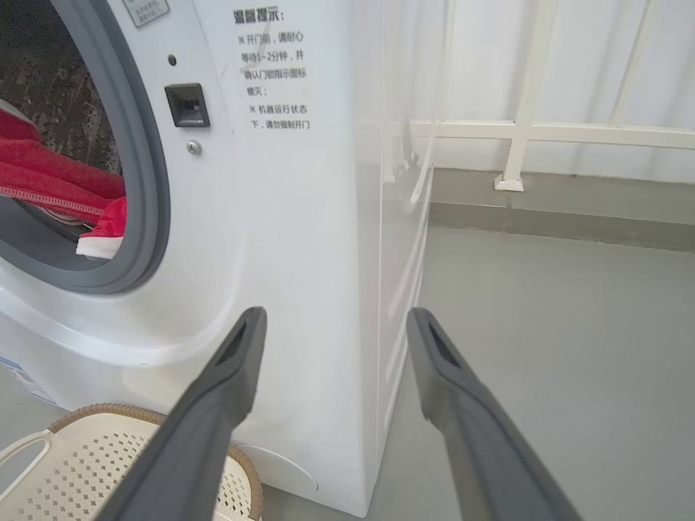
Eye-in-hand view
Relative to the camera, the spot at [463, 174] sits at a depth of 42.1 inches.
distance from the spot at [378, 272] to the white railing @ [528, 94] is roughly 33.5 inches
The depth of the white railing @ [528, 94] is 33.6 inches.
